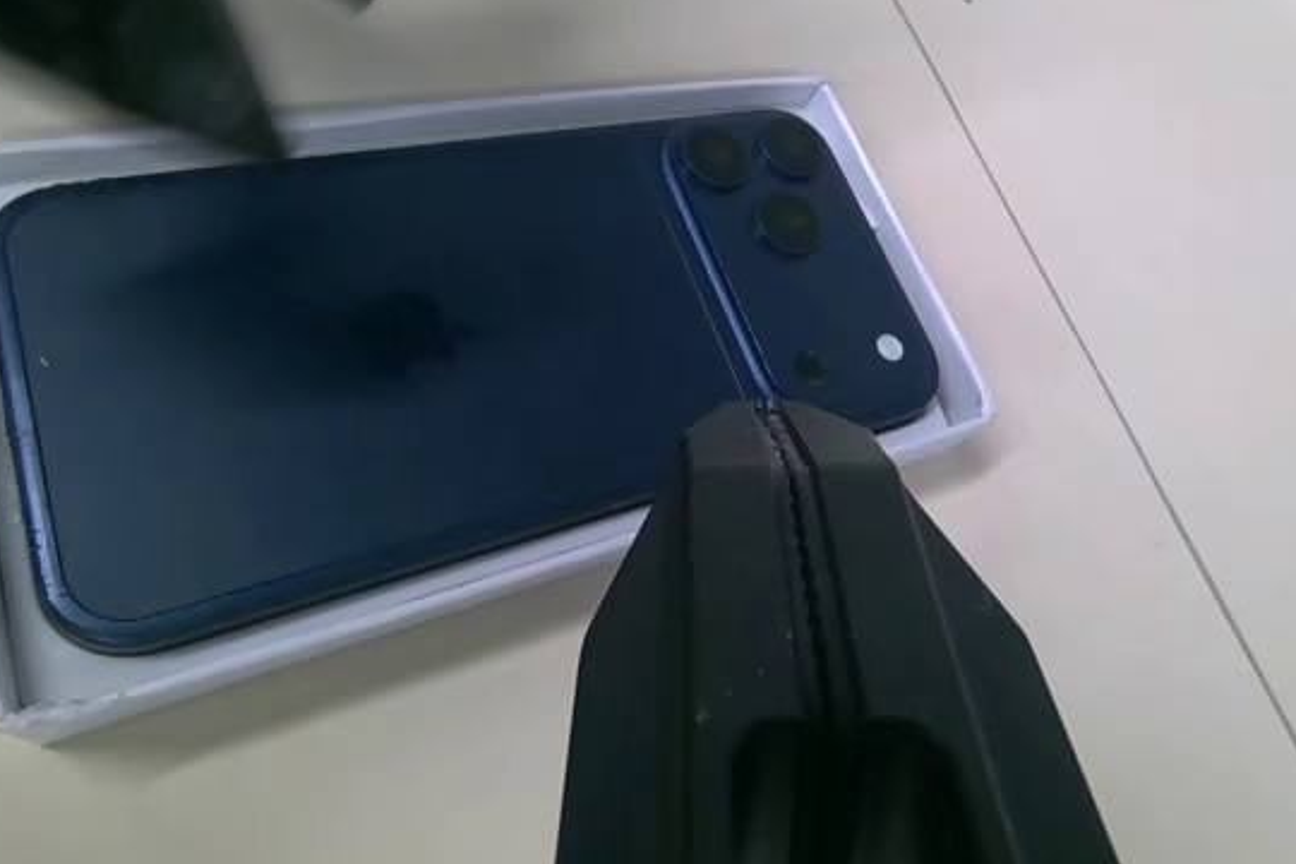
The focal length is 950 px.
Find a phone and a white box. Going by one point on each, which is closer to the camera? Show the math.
Phone: at (685, 255), depth ~ 19.9 cm
White box: at (51, 692), depth ~ 13.4 cm
Comparison: 13.4 < 19.9
Closer: white box
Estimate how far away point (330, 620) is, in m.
0.150
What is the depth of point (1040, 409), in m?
0.236
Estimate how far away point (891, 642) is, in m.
0.062
